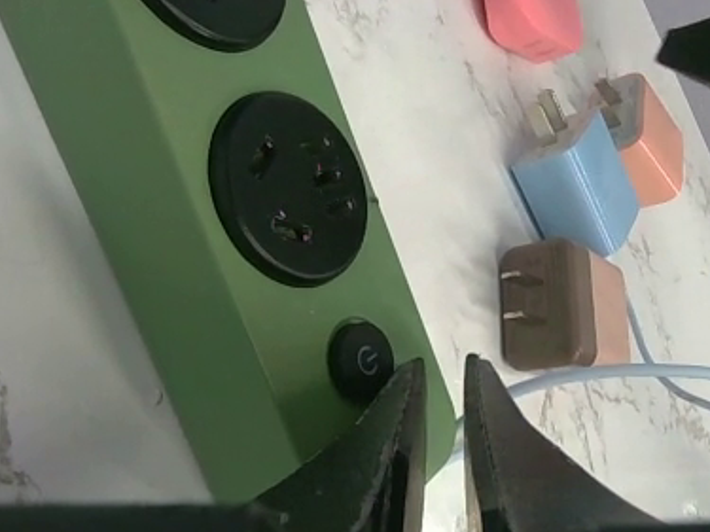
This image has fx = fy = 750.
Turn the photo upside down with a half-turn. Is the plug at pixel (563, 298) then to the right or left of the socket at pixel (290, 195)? left
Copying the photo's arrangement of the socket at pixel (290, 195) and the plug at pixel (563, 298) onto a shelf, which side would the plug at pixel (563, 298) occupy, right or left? right
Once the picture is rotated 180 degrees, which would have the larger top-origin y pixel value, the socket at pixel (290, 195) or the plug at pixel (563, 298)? the socket
